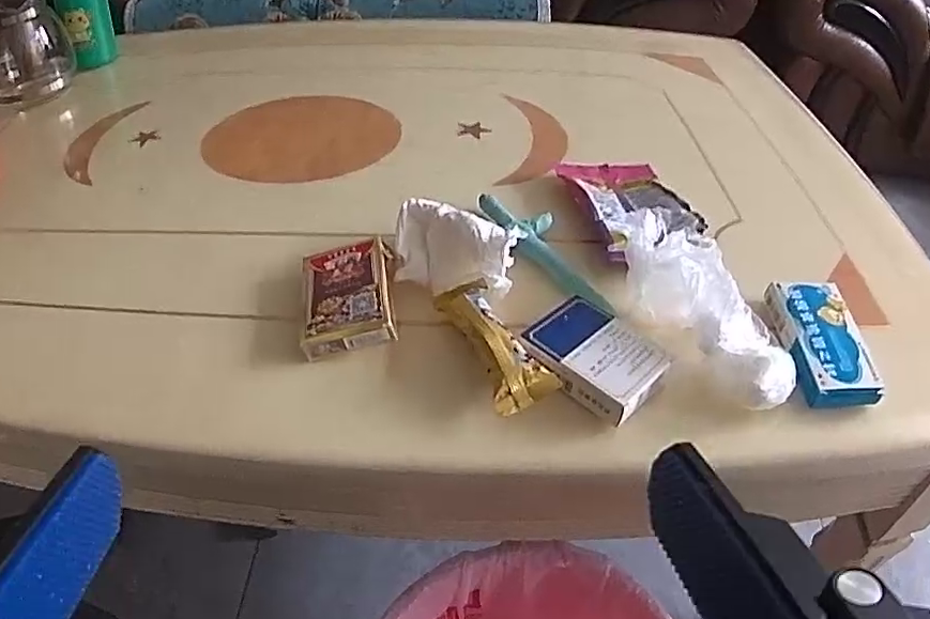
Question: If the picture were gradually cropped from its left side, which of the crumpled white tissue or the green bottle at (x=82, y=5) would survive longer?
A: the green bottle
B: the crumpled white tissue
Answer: B

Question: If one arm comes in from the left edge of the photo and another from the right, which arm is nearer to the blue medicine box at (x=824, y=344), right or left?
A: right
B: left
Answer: A

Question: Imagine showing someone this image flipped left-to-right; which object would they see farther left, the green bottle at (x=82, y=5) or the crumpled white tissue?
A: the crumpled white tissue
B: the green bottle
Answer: A

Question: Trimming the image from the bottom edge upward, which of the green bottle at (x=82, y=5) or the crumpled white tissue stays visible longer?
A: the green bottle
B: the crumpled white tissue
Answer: A

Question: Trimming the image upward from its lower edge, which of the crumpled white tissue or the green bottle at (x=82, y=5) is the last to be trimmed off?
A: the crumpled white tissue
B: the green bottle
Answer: B

